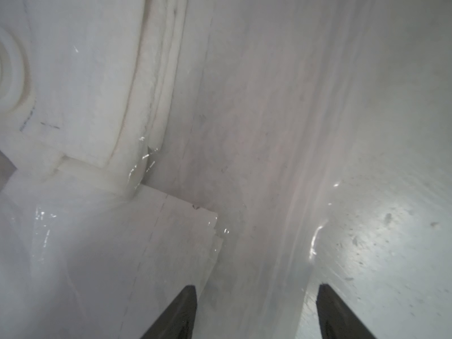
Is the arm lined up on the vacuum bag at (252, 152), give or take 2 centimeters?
No.
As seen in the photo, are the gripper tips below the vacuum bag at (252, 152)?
Yes.
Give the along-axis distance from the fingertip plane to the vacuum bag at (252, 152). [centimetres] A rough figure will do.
About 5 centimeters.
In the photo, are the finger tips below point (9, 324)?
No.
